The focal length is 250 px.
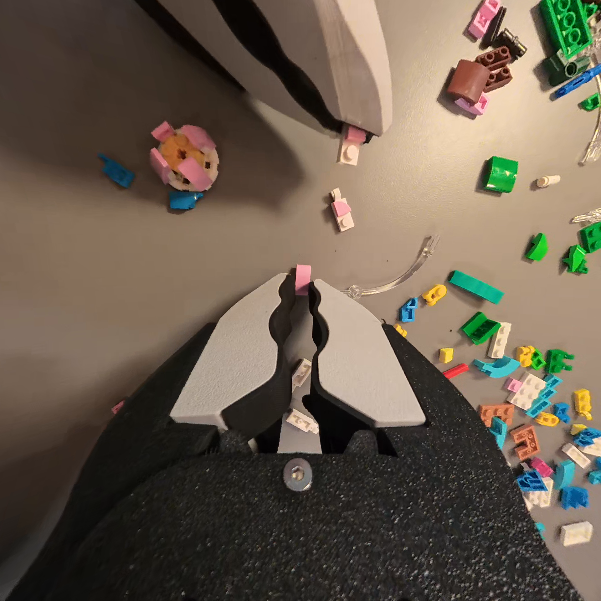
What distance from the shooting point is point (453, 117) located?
0.137m

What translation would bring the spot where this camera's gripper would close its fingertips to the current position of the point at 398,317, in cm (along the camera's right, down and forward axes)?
(6.0, 2.1, 1.4)

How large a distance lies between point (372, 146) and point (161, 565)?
6.59 inches

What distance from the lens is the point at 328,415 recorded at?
7.1cm

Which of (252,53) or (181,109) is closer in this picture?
(252,53)

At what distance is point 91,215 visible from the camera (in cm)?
12.7

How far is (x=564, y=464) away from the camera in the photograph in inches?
7.30

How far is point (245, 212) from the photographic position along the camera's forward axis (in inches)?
5.30

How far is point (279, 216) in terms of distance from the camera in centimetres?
13.7

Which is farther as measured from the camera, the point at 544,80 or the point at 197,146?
the point at 544,80

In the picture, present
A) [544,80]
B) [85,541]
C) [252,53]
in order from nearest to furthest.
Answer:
[85,541] → [252,53] → [544,80]

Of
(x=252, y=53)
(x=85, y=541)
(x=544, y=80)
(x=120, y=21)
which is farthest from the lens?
(x=544, y=80)

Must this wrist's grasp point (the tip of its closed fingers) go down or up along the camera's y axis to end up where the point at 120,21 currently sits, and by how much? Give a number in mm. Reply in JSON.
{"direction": "up", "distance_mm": 115}

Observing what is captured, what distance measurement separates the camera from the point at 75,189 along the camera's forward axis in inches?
4.87

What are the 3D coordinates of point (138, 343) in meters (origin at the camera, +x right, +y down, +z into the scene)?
(-0.092, 0.024, 0.142)

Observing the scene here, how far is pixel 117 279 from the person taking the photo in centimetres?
13.4

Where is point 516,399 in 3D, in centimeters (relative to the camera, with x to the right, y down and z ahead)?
(14.9, 6.8, 17.4)

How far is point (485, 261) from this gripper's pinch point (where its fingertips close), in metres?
0.115

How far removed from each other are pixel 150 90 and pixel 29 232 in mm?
91

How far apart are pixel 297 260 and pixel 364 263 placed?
0.040m

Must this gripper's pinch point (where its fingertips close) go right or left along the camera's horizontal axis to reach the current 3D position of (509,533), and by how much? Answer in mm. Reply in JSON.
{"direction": "right", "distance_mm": 37}

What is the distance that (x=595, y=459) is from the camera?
198 millimetres

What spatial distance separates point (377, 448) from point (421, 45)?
0.183 meters

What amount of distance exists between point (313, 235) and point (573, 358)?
195 mm

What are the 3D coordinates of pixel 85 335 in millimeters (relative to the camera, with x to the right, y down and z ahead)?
(-118, 19, 138)

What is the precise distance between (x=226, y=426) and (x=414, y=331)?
13.4 cm
